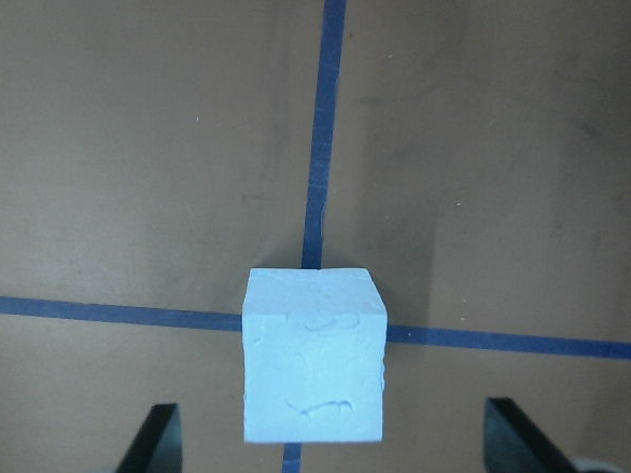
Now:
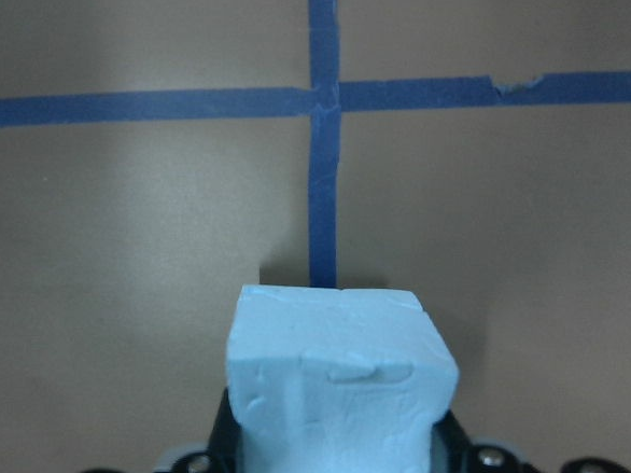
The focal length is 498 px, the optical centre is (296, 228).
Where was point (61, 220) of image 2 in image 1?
out of view
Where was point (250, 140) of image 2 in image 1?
out of view
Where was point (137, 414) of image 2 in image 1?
out of view
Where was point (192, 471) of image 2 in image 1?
on the gripper
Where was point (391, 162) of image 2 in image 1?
out of view
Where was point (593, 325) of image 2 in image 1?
[36, 444]
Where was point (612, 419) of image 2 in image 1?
out of view
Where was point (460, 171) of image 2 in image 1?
out of view
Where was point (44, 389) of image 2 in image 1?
out of view
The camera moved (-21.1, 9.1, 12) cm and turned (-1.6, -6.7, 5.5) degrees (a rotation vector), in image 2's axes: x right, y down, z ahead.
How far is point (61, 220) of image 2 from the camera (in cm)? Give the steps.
In image 1: out of view, so can't triangulate
Depth ≈ 18.7 cm
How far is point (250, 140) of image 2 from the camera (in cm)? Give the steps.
In image 1: out of view, so can't triangulate
Depth ≈ 17.3 cm
